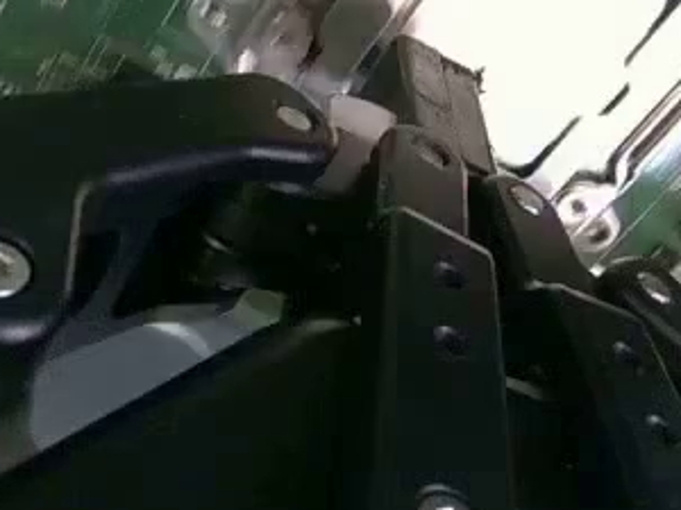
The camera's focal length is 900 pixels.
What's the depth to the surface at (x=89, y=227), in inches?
Looks like 3 inches.
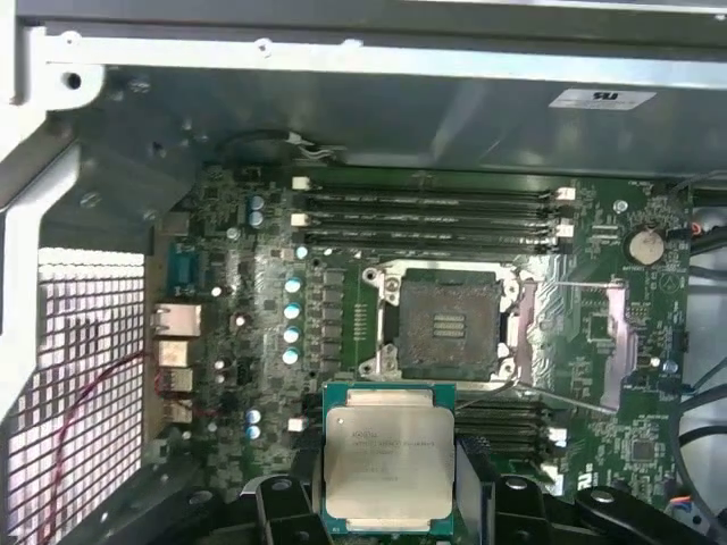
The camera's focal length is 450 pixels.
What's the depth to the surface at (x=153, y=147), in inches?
Looks like 7 inches.
